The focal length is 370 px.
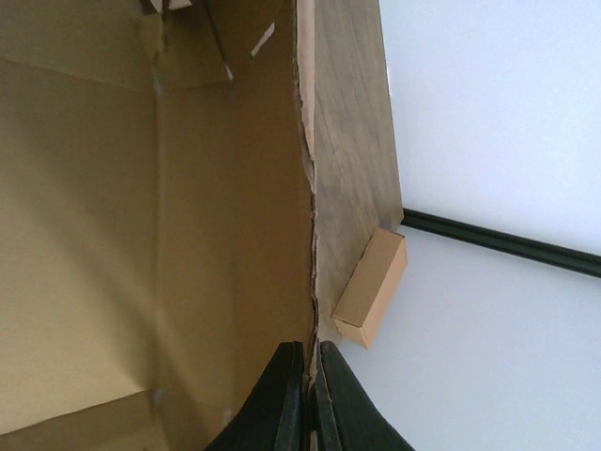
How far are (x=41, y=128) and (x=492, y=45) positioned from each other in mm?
501

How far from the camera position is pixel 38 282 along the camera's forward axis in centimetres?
16.6

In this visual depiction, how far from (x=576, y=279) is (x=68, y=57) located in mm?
805

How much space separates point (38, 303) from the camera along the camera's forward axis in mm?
166

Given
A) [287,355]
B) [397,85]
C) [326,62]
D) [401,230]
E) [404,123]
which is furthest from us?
[401,230]

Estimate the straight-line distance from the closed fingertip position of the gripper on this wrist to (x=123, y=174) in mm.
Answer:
143

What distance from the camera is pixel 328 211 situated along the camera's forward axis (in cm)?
48.7

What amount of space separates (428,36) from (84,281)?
507mm

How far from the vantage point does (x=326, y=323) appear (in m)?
0.582

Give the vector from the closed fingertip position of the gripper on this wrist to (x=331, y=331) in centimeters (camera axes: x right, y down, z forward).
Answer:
(4.3, 13.4, 51.1)

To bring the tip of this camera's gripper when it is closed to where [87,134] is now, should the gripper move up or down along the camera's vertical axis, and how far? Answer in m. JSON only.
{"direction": "up", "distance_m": 0.080}

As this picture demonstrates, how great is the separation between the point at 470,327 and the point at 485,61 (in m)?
0.448

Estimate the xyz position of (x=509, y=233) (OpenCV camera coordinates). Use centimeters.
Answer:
(40.7, 0.9, 72.5)

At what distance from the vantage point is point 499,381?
0.608 m

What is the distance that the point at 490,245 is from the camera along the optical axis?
2.417 ft

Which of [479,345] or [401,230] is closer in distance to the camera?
[479,345]

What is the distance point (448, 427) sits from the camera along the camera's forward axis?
1.931 ft

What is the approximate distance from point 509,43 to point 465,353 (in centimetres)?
49.1

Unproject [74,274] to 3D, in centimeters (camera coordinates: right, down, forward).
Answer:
(-11.0, 2.2, 17.4)

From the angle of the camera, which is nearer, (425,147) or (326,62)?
(326,62)

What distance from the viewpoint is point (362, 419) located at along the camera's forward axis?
0.185ft

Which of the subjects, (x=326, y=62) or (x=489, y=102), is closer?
(x=326, y=62)

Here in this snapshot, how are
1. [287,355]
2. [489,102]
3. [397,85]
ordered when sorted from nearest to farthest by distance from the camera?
[287,355] → [489,102] → [397,85]

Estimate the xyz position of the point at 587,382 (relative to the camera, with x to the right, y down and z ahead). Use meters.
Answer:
(0.446, 0.243, 0.573)

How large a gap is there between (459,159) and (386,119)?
0.533 feet

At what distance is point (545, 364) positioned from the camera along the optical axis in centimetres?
60.3

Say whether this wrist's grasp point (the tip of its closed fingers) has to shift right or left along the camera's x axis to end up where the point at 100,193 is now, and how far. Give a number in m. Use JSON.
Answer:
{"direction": "left", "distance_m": 0.101}
